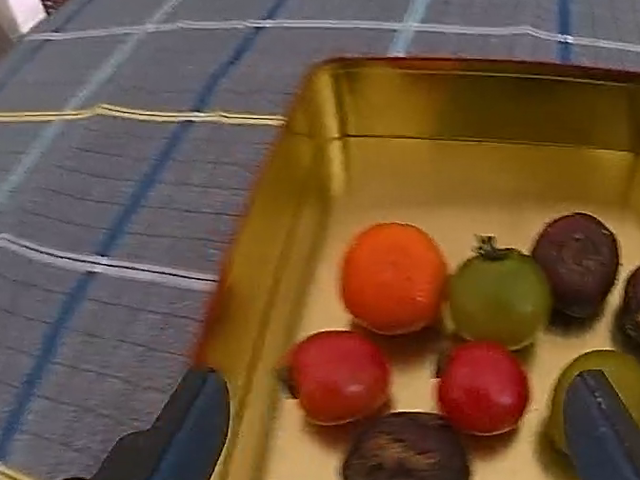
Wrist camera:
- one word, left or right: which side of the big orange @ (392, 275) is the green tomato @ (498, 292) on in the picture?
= right
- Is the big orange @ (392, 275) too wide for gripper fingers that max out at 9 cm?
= no
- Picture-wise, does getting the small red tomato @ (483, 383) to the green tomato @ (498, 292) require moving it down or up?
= up
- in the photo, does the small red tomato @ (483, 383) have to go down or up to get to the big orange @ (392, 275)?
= up
